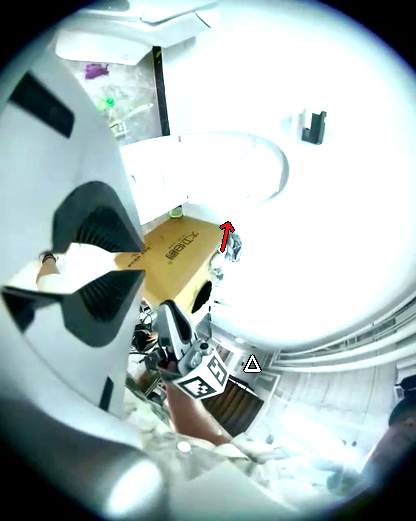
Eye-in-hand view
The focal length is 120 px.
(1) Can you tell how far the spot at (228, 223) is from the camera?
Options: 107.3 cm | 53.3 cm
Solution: 107.3 cm
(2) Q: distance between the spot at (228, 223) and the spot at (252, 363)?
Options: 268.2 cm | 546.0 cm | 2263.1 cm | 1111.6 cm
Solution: 546.0 cm
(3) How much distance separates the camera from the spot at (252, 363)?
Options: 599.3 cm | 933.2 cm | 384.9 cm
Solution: 384.9 cm
